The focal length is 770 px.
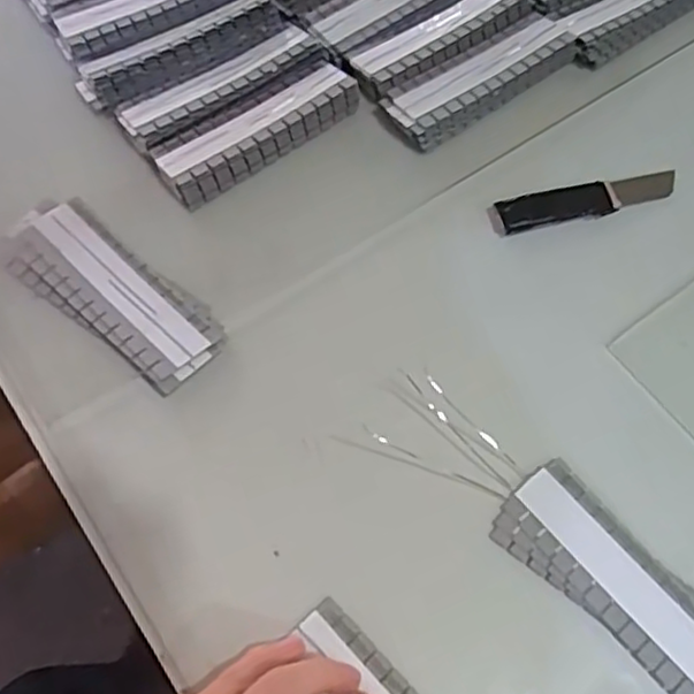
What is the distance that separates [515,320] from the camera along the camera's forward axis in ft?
1.379

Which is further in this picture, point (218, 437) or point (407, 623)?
point (218, 437)

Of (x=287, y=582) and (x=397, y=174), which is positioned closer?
(x=287, y=582)

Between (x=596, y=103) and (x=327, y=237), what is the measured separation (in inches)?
7.93

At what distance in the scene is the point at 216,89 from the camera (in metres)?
0.476

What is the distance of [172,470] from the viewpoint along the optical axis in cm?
39.6

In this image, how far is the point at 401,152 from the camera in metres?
0.472

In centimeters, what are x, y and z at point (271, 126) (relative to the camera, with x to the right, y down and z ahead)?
(-4.5, -13.0, 45.6)

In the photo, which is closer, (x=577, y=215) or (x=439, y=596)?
(x=439, y=596)

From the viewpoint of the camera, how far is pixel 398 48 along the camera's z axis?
49.1 cm

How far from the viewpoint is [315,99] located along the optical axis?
463 mm

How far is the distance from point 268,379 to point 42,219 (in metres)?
0.159

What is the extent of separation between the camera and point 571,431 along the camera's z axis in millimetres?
395

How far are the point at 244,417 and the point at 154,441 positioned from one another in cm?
4.6

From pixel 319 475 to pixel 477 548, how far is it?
0.085 meters

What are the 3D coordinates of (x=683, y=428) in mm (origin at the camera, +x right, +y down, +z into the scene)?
(172, 42, 389)

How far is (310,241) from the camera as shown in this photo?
17.59 inches

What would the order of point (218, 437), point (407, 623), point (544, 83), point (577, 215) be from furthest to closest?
point (544, 83)
point (577, 215)
point (218, 437)
point (407, 623)

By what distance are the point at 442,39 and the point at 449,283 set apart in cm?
17.3

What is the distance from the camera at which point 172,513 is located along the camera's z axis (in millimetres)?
387

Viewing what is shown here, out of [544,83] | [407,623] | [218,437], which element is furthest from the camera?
[544,83]

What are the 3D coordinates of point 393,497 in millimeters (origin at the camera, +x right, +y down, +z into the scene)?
(23, 74, 386)

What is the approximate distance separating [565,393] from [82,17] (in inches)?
15.16
